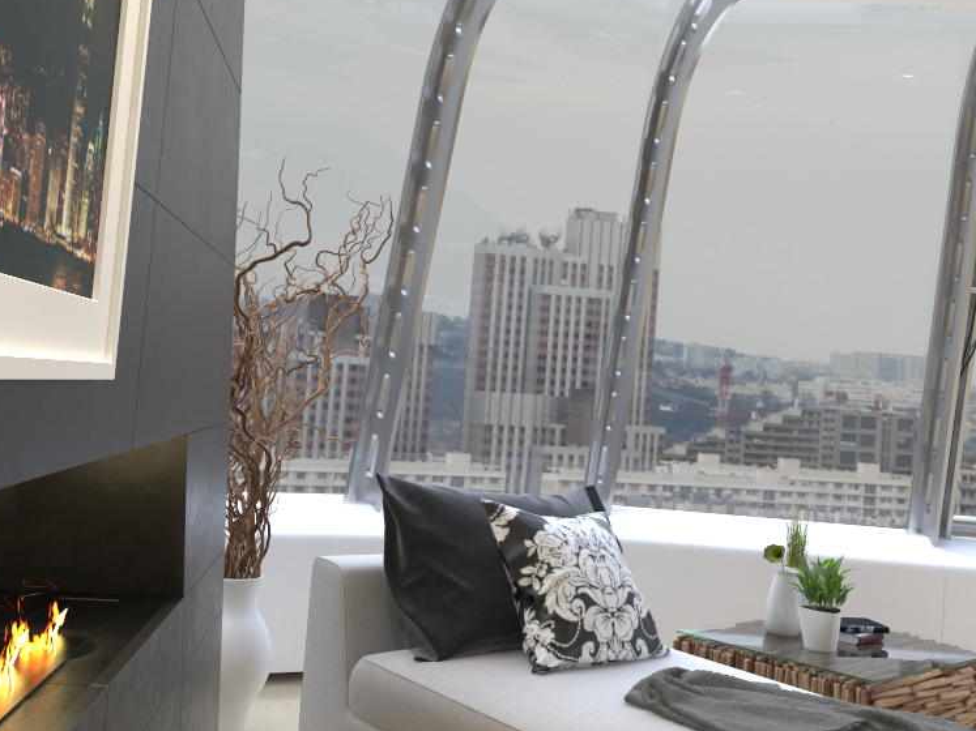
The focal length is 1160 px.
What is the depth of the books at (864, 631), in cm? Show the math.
Edges: (839, 631), (889, 631)
True size: about 20.2 cm
Size in pixels = 889 - 839 = 50 px
Distance = focal length * true size / size in pixels = 1160 * 20.2 / 50 = 468.6 cm
